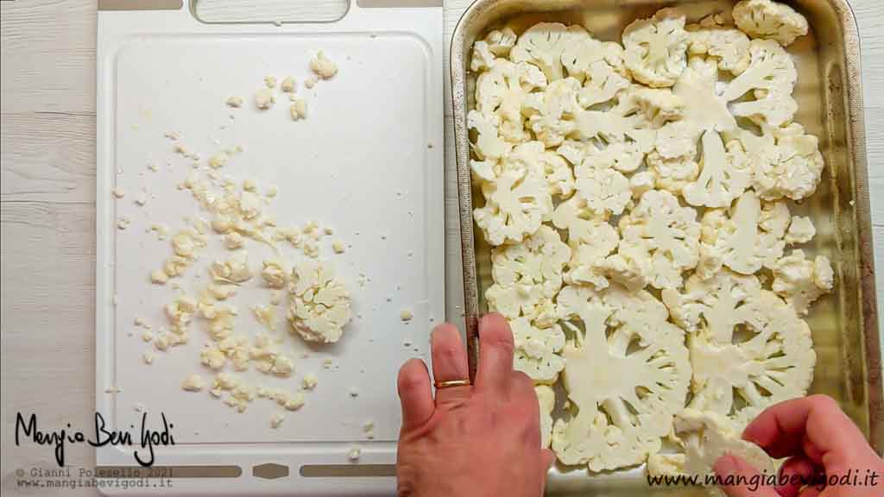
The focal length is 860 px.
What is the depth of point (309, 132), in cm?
63.7
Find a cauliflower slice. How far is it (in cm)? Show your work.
Pixel: (619, 378)
Edge pixels: (612, 468), (624, 289)
Span in pixels = sqrt((624 - 612)**2 + (468 - 289)**2) = 179 px
Actual span ~ 12.0 cm
Depth = focal length * actual span / span in pixels = 860 * 12.0 / 179 = 57.7 cm
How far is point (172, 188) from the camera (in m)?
0.642
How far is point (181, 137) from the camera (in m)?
0.642
